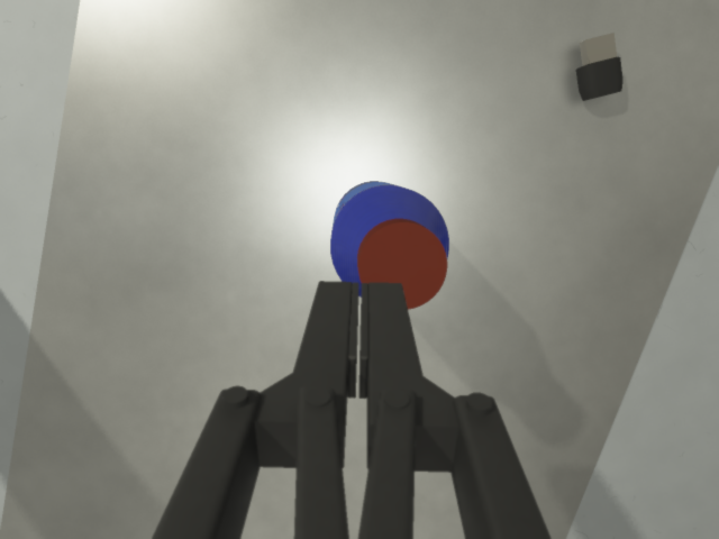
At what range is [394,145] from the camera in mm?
294

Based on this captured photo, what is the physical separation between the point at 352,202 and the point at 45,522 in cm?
32.7

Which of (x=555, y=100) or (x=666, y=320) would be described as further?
(x=666, y=320)

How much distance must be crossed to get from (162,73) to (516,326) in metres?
0.268

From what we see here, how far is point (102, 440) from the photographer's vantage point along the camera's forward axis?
0.326 meters

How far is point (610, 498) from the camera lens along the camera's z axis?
0.350 metres

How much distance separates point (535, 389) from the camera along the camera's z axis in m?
0.330

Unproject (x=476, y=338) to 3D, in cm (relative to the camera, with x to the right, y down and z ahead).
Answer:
(7.8, 4.6, 32.1)

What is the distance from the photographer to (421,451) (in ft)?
0.294

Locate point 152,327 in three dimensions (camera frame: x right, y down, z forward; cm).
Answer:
(-13.3, 3.7, 31.1)

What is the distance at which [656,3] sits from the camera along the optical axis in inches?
11.14

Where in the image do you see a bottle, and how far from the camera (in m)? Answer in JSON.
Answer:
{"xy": [390, 240], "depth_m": 0.160}

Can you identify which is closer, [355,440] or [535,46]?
[535,46]

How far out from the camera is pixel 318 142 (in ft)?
0.957

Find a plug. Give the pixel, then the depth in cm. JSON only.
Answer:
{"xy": [599, 67], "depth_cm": 27.4}

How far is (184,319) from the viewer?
31.1 centimetres

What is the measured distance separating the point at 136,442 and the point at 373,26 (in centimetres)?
30.7

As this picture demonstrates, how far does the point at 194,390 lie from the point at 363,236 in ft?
0.665
